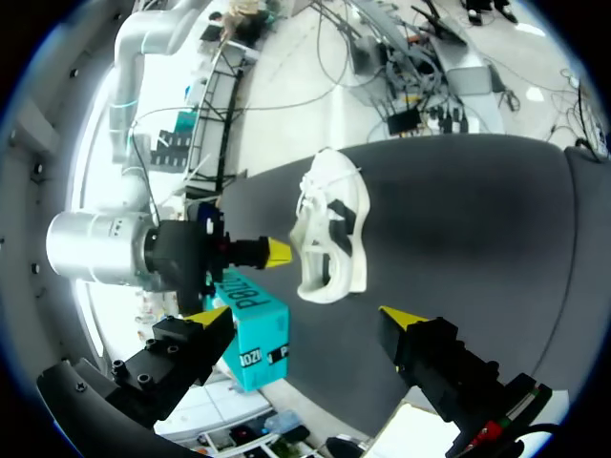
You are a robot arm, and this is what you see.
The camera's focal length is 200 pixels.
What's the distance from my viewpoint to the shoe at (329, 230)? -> approximately 0.319 m
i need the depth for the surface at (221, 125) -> approximately 2.926 m
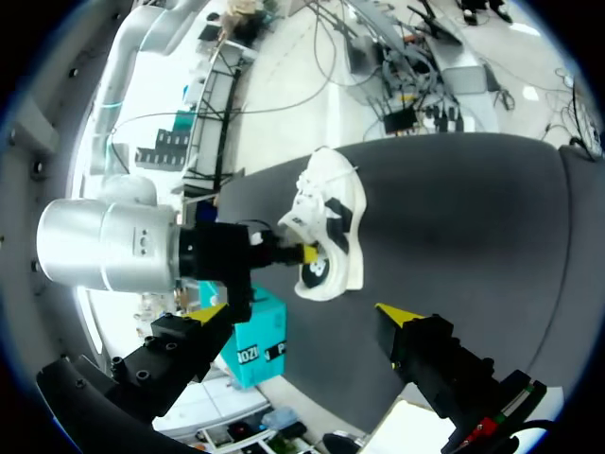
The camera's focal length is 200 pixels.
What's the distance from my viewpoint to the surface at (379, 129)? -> approximately 0.969 m
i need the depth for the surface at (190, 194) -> approximately 2.293 m
